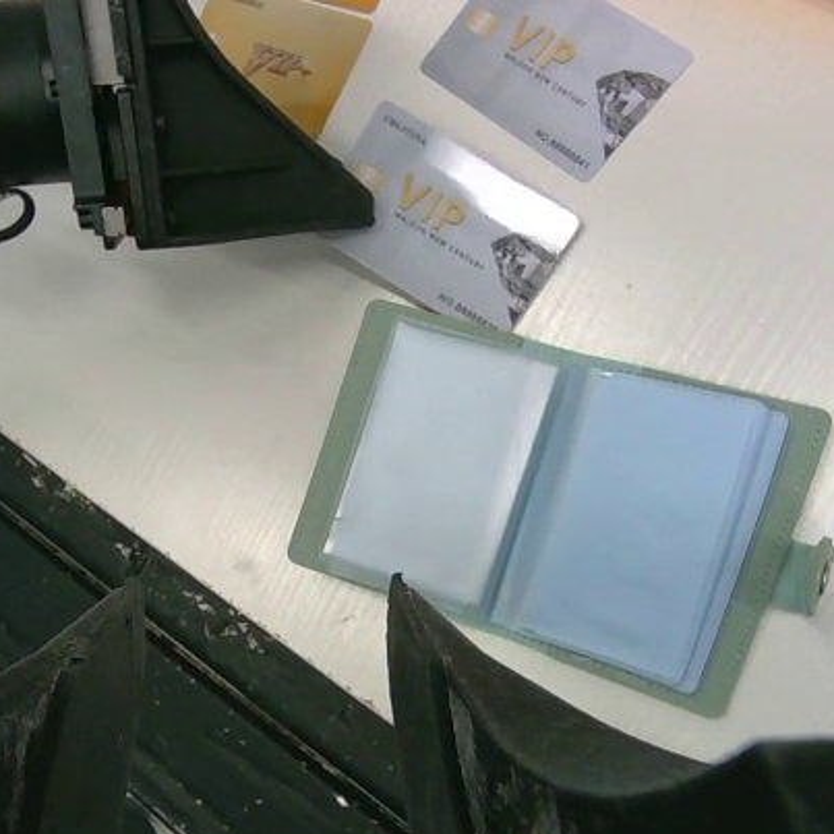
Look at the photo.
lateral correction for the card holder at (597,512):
Right
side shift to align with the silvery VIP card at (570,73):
Right: 11 centimeters
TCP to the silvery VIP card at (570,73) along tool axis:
23 centimeters
